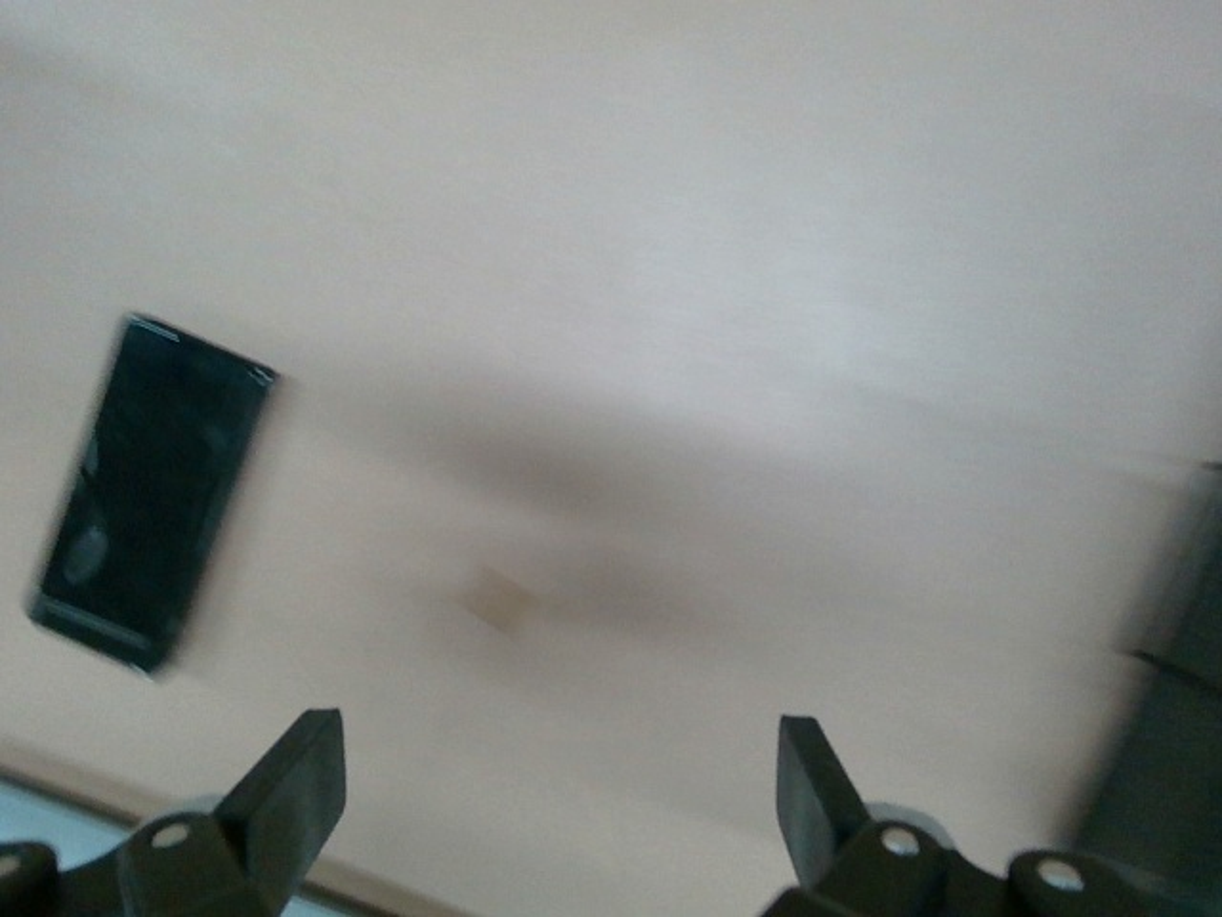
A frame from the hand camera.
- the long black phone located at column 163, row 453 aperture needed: 7.2cm
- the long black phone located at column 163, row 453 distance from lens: 33.8cm
